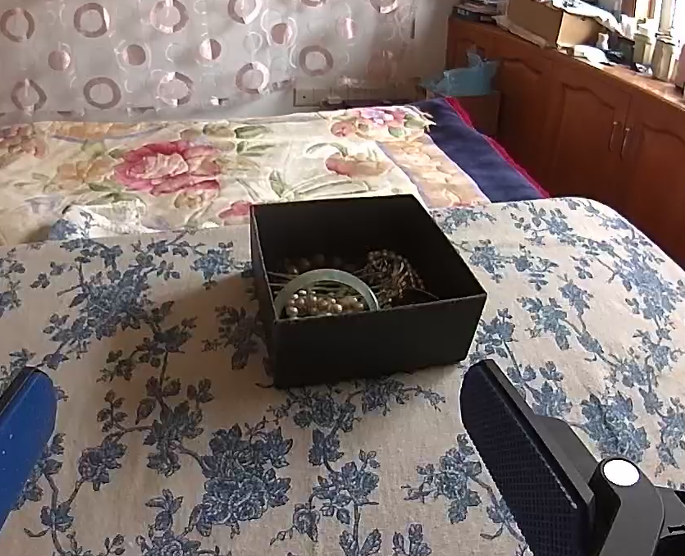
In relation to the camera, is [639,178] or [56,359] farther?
[639,178]

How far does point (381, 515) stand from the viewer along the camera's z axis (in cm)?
23.9

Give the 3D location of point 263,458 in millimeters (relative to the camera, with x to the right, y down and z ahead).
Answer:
(-40, 99, 261)

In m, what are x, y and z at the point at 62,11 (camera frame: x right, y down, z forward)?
(-1.101, -1.072, 1.593)

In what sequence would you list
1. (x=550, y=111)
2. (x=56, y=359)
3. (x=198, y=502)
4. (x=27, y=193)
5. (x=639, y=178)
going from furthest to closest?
(x=550, y=111)
(x=639, y=178)
(x=27, y=193)
(x=56, y=359)
(x=198, y=502)

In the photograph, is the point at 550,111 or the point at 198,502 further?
the point at 550,111

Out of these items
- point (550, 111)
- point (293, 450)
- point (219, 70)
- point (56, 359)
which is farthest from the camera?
point (219, 70)

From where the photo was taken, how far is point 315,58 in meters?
2.076

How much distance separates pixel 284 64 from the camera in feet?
6.753

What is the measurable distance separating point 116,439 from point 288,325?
11.8 cm

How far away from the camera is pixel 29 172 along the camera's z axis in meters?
1.048

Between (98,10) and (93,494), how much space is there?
2033 millimetres

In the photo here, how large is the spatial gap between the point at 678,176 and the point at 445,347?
1.335 meters

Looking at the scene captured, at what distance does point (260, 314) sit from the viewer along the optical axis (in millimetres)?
353

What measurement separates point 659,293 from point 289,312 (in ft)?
1.119

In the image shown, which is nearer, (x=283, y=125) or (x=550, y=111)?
(x=283, y=125)

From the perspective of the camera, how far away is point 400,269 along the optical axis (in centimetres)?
36.1

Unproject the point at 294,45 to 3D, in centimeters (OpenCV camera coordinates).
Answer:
(-18.5, -100.5, 202.0)

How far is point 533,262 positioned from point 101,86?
78.65 inches

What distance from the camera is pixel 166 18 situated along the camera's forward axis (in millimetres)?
1771

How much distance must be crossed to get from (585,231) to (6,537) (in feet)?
1.768

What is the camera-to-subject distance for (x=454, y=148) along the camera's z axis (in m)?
1.351

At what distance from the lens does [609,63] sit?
4.902 feet
